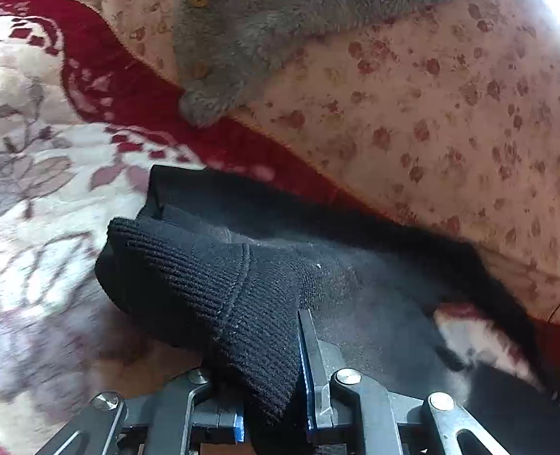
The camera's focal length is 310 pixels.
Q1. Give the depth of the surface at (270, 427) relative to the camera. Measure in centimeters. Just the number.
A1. 7.2

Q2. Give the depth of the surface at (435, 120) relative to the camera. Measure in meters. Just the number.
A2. 0.372

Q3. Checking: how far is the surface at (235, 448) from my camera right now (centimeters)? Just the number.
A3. 13.8

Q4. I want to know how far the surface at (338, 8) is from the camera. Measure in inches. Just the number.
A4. 12.8

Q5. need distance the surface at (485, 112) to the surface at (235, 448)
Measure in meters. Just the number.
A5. 0.508

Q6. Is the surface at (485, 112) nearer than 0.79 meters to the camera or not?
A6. yep

